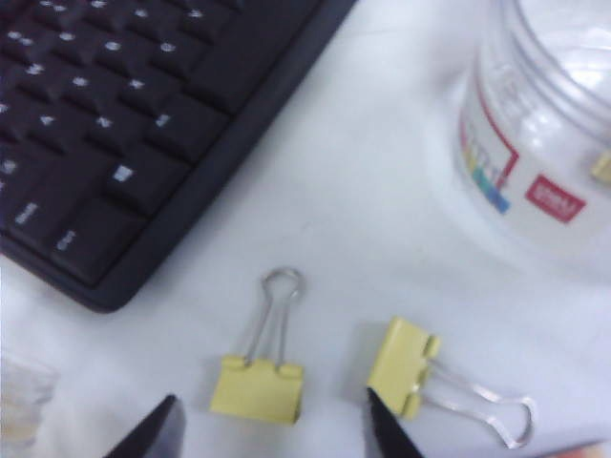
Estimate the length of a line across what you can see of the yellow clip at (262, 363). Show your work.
Actual size ~ 4.9 cm
Edge pixels: (253, 418), (280, 268)
Apparent size = sqrt((280 - 253)**2 + (418 - 268)**2) = 152 px
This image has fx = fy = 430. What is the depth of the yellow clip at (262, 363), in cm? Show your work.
Distance from the camera = focal length * actual size / apparent size = 430 * 4.9 / 152 = 13.9 cm
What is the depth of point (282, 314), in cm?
14.7
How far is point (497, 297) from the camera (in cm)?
14.1
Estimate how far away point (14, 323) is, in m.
0.157
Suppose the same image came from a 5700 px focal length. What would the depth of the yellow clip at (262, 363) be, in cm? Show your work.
Distance from the camera = focal length * actual size / apparent size = 5700 * 4.9 / 152 = 183.8 cm
